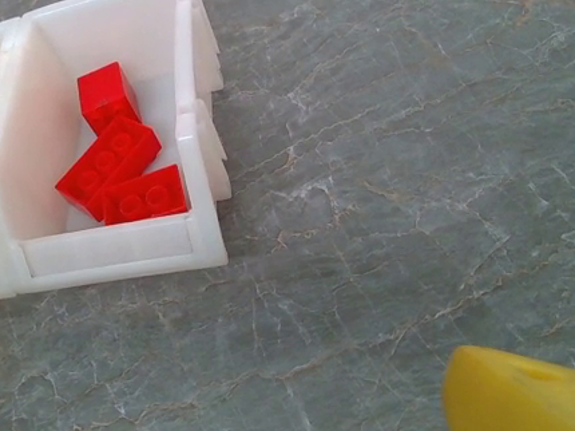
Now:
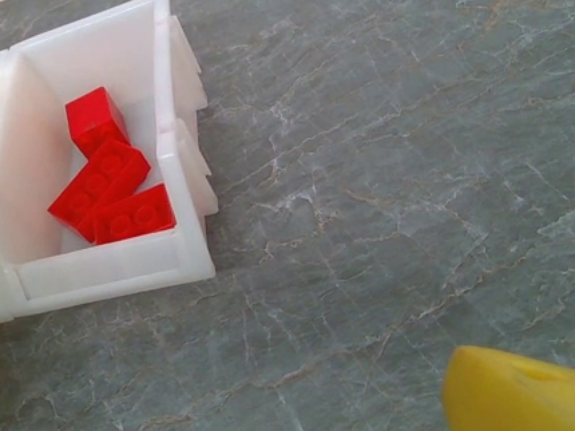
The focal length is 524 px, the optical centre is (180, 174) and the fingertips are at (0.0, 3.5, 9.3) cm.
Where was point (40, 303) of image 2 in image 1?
[45, 281]
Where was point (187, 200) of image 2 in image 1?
[204, 184]
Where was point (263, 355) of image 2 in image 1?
[272, 347]
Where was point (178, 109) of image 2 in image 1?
[198, 89]
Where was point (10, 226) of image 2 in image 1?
[16, 201]
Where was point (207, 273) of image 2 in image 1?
[219, 260]
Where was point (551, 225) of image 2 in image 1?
out of view
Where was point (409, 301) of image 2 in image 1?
[425, 300]
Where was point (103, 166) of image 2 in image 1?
[113, 144]
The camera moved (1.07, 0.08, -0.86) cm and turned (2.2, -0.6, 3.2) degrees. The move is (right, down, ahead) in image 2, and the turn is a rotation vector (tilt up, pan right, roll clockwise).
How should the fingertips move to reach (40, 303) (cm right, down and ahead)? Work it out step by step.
Same point in image 1: (45, 281)
Lens distortion: small
Without the rotation = (45, 281) rotated by (-2.2, 0.6, -3.2) degrees = (56, 309)
Disparity in x = 56 - 40 = 16 px
Pixels from centre = 56 - 180 = -124 px
Depth = (focal length × move right - pixels from centre × move ahead) / disparity = (524 × 1.07 - (-124) × (-0.86)) / 16 = (560.68 - 106.64) / 16 = 454.04 / 16 = 28.4 cm
Right of the camera = (x - centre x) × depth / focal length = (40 - 180) × 28.4 / 524 = -7.6 cm
Down from the camera = (y - centre y) × depth / focal length = (303 - 174) × 28.4 / 524 = 7.0 cm
Offset = (right, down, depth) - fingertips = (-7.6, 7.0, 28.4) - (0.0, 3.5, 9.3) = (-7.6, 3.5, 19.1) cm
Is that point where the fingertips would close? no
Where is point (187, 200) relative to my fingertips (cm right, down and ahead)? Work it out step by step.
Same point in image 1: (204, 184)
Lens distortion: small
Without the rotation = (204, 184) rotated by (-2.2, 0.6, -3.2) degrees = (211, 203)
Disparity in x = 211 - 187 = 24 px
Pixels from centre = 211 - 180 = 31 px
Depth = (focal length × move right - pixels from centre × move ahead) / disparity = (524 × 1.07 - 31 × (-0.86)) / 24 = (560.68 - (-26.66)) / 24 = 587.34 / 24 = 24.5 cm
Right of the camera = (x - centre x) × depth / focal length = (187 - 180) × 24.5 / 524 = 0.3 cm
Down from the camera = (y - centre y) × depth / focal length = (200 - 174) × 24.5 / 524 = 1.2 cm
Offset = (right, down, depth) - fingertips = (0.3, 1.2, 24.5) - (0.0, 3.5, 9.3) = (0.3, -2.3, 15.2) cm
Is that point where the fingertips would close? no
